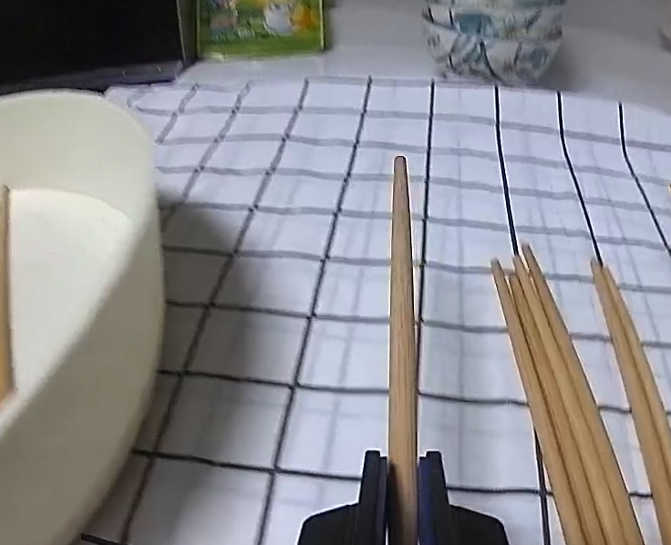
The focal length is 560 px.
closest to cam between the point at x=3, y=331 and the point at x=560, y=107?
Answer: the point at x=3, y=331
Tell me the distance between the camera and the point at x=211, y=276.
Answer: 10.5 inches
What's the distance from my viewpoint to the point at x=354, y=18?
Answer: 20.2 inches
